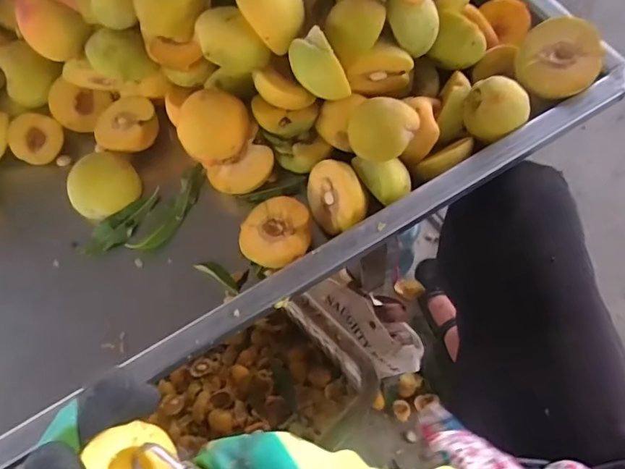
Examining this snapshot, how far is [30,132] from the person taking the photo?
499 millimetres

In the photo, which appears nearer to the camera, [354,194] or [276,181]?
[354,194]

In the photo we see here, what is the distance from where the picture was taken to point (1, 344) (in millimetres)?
436

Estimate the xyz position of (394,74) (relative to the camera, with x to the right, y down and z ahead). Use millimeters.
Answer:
(71, -139, 422)

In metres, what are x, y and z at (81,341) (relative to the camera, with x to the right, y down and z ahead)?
(-0.204, 0.095, 0.430)

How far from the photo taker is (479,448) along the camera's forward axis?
0.261m

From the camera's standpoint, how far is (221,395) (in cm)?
71.9

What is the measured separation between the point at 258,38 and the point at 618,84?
30.8 cm

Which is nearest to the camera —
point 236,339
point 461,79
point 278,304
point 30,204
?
point 278,304

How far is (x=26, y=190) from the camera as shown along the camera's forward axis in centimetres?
50.8

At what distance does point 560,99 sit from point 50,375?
1.654 ft

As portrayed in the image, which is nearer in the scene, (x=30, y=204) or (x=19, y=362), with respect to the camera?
(x=19, y=362)

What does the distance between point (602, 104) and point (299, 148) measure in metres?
0.262

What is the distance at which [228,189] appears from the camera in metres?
0.451

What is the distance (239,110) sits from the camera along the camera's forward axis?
0.434 m

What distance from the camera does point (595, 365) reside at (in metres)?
0.385

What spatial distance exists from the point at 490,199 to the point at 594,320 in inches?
4.96

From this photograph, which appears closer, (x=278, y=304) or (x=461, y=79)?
(x=278, y=304)

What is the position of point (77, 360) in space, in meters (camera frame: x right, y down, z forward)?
(-0.205, 0.109, 0.424)

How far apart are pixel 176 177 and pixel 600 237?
32.30 inches

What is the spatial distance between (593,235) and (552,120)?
641mm

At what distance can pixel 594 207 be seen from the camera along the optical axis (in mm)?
934

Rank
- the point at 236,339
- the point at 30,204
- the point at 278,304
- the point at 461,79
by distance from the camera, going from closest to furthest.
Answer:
the point at 278,304 < the point at 461,79 < the point at 30,204 < the point at 236,339
